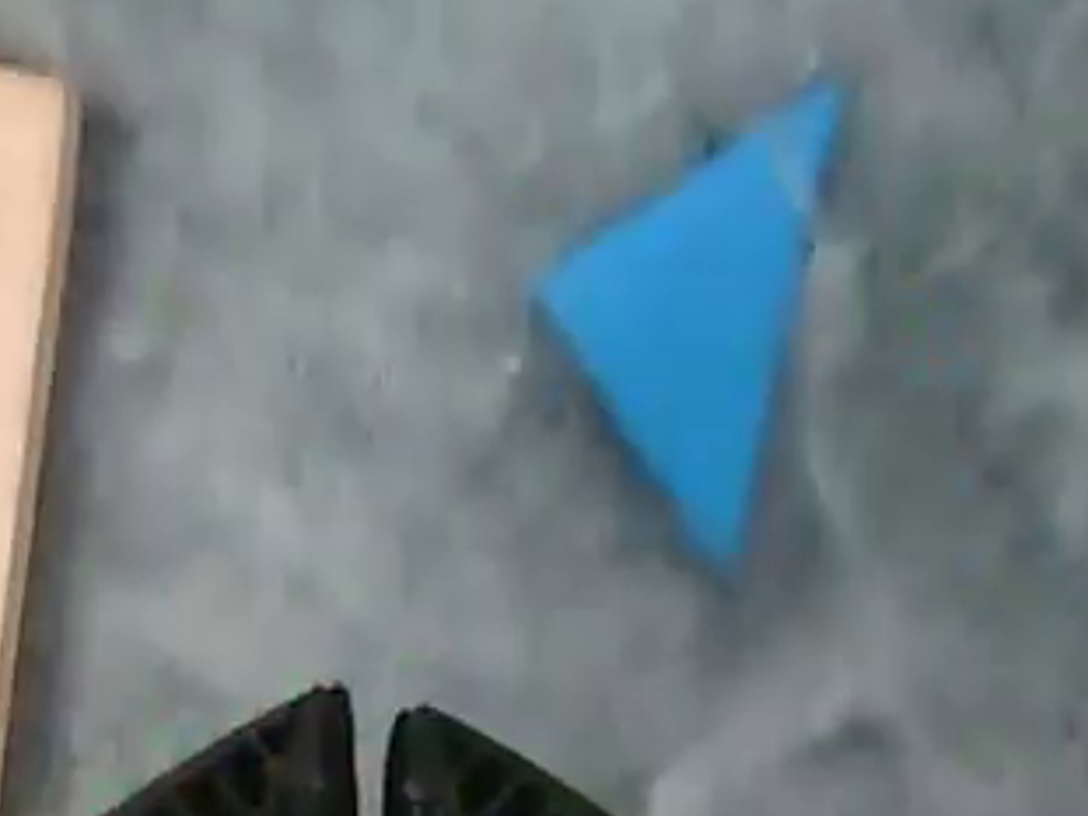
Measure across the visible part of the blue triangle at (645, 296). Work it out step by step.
Actual size ≈ 2.4 cm
Opposite edges: (544, 273), (789, 329)
Size in the image = √((789 − 544)² + (329 − 273)²) = 251 px
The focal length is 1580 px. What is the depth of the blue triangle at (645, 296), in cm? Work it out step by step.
Depth = focal length × actual size ÷ size in the image = 1580 × 2.4 ÷ 251 = 15.1 cm
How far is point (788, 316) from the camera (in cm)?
15.4
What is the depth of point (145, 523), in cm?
16.4
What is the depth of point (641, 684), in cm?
16.7
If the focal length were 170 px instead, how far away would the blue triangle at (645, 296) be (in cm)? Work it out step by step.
Depth = focal length × actual size ÷ size in the image = 170 × 2.4 ÷ 251 = 1.6 cm
